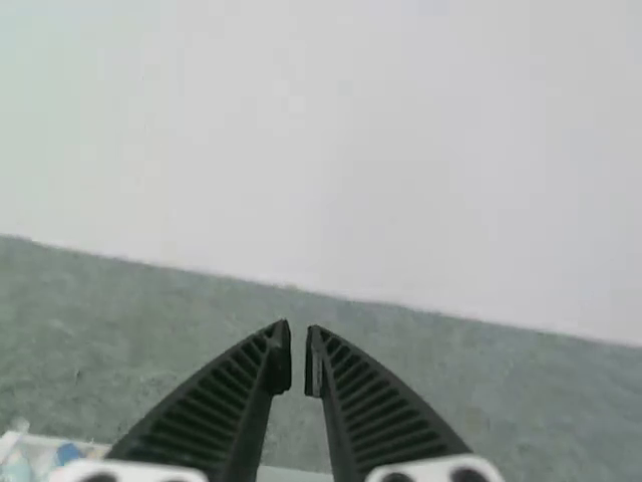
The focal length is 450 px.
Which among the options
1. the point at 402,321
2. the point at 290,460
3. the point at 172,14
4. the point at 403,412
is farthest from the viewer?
the point at 402,321

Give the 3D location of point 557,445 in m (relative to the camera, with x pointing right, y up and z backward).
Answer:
(0.178, -0.160, -0.357)

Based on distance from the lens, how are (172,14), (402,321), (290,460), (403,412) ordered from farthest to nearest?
(402,321) → (172,14) → (290,460) → (403,412)

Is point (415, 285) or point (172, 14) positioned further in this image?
point (415, 285)

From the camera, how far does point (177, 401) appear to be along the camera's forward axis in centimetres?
9.0

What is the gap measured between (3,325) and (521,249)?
49.5cm

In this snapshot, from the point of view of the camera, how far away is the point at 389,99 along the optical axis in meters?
0.419

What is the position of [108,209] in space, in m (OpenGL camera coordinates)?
(-0.235, 0.034, -0.480)

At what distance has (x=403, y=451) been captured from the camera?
0.268 ft

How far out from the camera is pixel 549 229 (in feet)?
1.528

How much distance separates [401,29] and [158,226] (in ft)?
1.022

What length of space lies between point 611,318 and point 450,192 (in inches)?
9.55

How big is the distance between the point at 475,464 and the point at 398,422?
0.017 meters

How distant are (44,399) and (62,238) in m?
0.219

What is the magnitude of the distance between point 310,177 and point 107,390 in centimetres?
25.7

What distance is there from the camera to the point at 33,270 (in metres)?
0.463

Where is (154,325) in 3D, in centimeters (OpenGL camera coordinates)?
(-16.4, -7.8, -42.2)

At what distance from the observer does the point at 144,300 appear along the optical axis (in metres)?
0.451

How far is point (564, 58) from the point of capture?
0.397 m

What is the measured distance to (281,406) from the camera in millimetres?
350

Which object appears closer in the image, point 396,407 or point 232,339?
point 396,407

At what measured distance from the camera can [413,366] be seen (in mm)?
416

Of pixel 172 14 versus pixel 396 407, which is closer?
pixel 396 407
